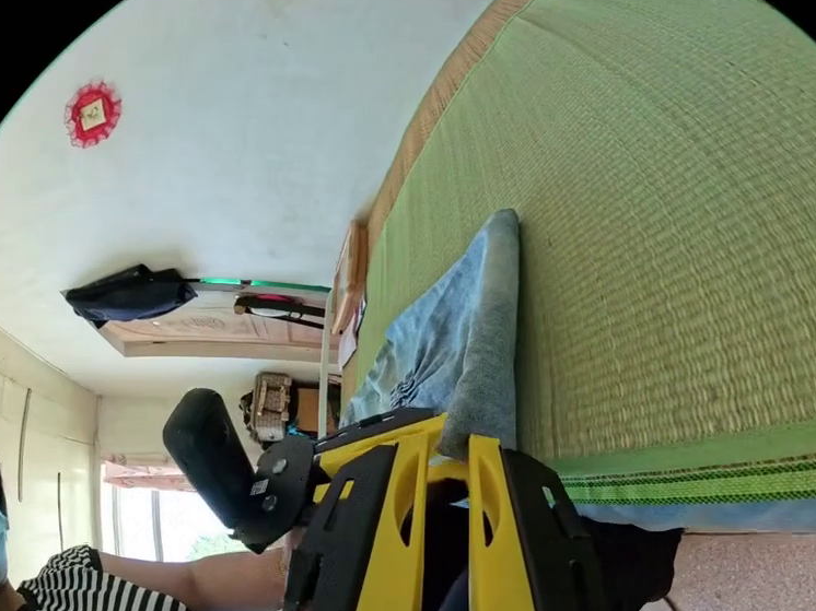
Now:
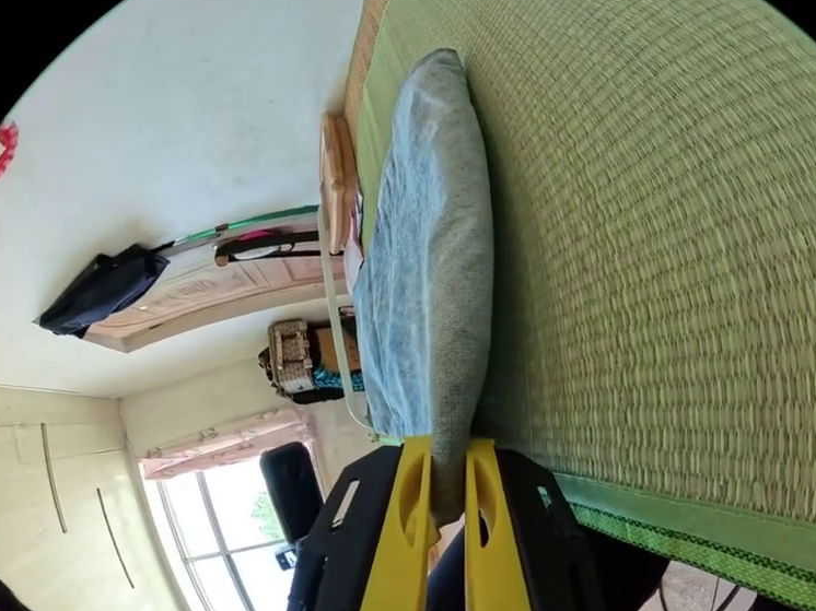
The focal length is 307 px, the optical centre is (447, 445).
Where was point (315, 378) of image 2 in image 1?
[287, 432]
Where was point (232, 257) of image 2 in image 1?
[248, 309]
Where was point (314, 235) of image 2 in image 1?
[320, 312]
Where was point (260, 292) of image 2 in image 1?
[259, 342]
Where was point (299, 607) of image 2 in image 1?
on the gripper
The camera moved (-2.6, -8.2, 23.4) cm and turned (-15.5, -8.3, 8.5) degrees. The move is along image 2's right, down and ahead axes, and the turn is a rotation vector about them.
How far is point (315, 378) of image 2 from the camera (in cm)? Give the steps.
In image 1: (287, 432)
Lens distortion: too large to triangulate
Estimated depth: about 213.6 cm
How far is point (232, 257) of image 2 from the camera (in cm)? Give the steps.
In image 1: (248, 309)
Lens distortion: too large to triangulate
Estimated depth: about 92.8 cm
